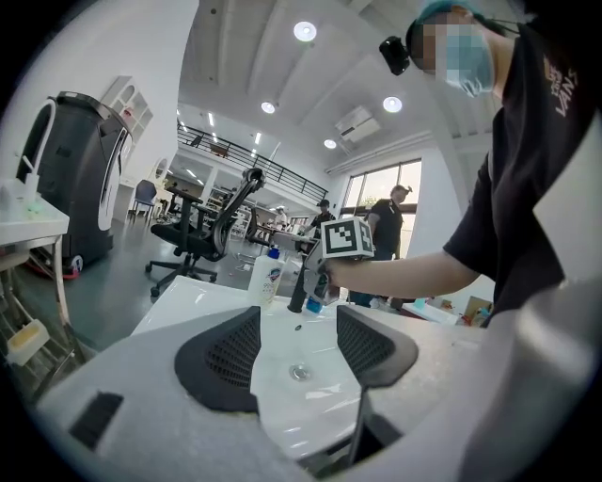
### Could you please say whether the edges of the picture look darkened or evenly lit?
The corners are darkened to black around a round, fisheye-style view.

### So how far away from us is the point at (369, 163) in this picture (cm)? Roughly is fine. Just the number.
519

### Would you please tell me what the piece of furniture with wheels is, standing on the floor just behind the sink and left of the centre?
It is a black office chair.

### The point at (275, 189) or the bottle near (265, 280), farther from camera?
point at (275, 189)

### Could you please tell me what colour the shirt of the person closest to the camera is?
Black

